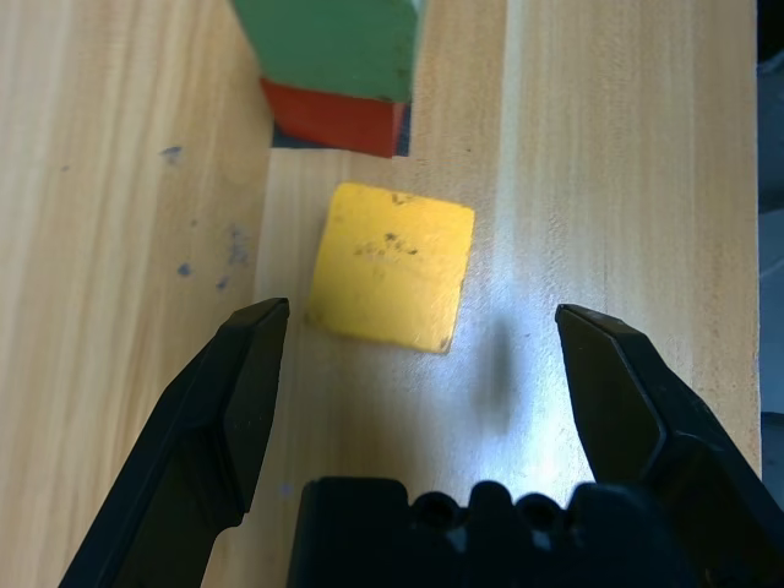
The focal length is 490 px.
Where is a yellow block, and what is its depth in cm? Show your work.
Position in the image: (393, 254)
Opposite edges: (376, 339), (405, 194)
Size in pixels = sqrt((405 - 376)^2 + (339 - 194)^2) = 148 px
Real size ≈ 3.9 cm
Distance = focal length * real size / size in pixels = 490 * 3.9 / 148 = 12.9 cm
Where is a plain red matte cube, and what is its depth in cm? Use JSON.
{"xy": [363, 125], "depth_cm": 15.2}
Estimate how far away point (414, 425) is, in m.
0.160
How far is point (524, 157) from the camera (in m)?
0.172
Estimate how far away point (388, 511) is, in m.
0.061
